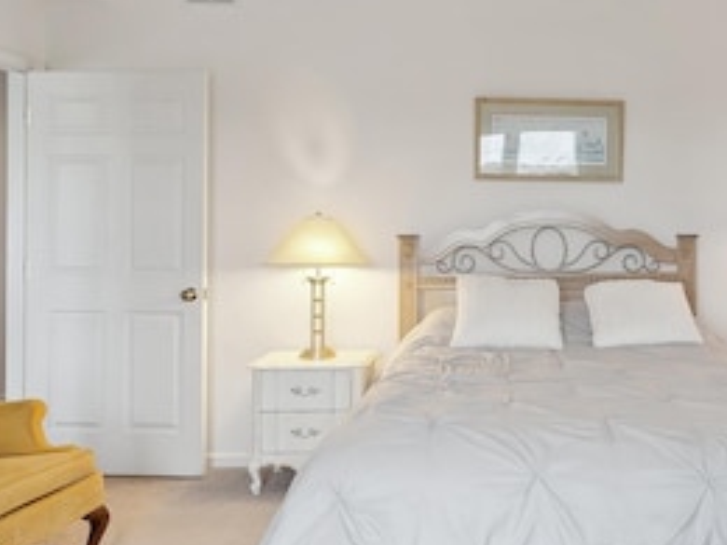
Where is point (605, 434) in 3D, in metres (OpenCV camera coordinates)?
(0.69, 0.46, 2.16)

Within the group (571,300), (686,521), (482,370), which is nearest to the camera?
(686,521)

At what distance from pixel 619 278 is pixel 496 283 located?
0.77 metres

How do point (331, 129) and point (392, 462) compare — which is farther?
point (331, 129)

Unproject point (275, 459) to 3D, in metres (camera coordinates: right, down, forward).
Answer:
(-0.38, 0.91, 4.16)

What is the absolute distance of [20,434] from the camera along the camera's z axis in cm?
339

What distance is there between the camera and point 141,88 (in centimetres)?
448

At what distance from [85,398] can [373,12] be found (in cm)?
256

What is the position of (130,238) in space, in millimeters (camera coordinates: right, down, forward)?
(-1162, -197, 4575)

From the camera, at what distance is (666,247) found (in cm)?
414

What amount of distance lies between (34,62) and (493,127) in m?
2.45

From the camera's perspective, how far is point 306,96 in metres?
4.50

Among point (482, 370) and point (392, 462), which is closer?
point (392, 462)

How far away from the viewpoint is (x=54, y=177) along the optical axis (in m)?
4.64

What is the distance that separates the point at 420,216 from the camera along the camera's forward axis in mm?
4422

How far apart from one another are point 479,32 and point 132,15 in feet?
6.24

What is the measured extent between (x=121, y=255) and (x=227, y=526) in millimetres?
1577

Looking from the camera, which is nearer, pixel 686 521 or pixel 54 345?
pixel 686 521

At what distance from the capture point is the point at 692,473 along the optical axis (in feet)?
6.39

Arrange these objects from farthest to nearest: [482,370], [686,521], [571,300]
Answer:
[571,300] → [482,370] → [686,521]

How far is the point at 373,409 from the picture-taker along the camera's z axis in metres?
2.63

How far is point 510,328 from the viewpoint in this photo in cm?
364

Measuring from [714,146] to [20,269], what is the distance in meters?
3.81
